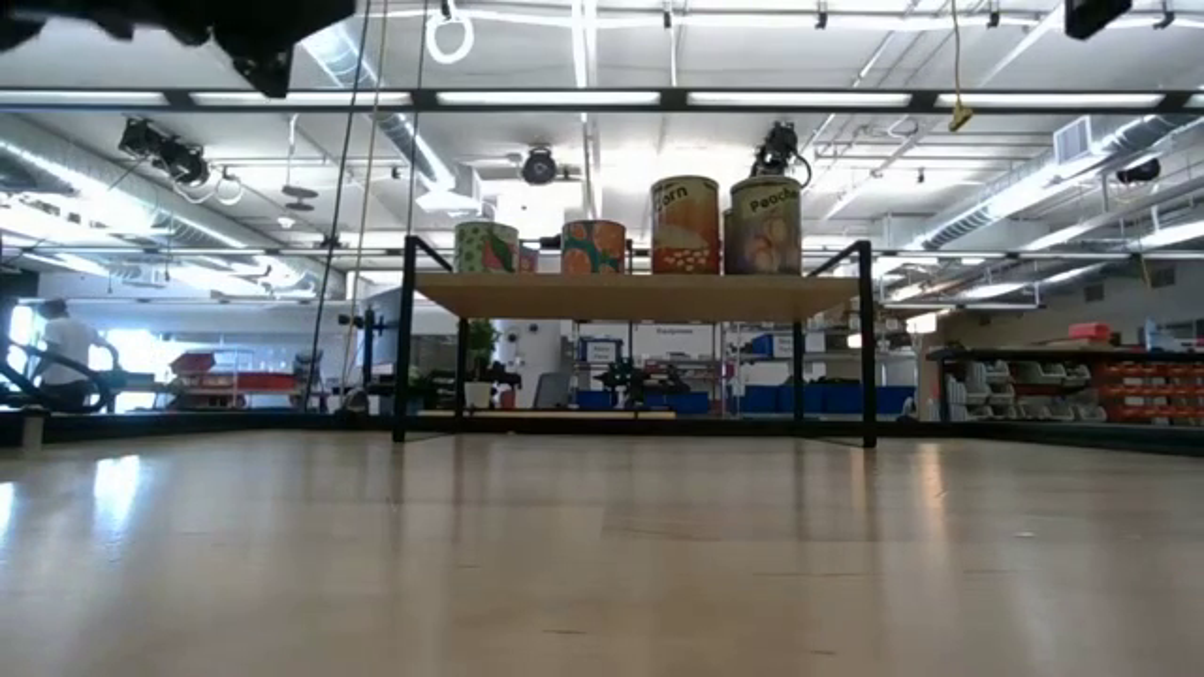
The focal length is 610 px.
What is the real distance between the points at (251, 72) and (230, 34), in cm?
3.0
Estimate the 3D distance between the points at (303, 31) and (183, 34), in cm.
7.0
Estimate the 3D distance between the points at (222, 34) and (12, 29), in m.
0.119
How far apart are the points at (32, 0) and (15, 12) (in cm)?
3.5
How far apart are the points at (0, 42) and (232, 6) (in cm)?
13.2
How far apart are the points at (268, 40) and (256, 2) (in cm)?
2.5
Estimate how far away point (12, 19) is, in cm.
36.4
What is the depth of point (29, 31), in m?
0.395
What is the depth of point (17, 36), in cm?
39.5
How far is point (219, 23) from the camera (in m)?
0.372
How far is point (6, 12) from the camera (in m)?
0.360
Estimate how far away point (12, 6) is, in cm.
35.3
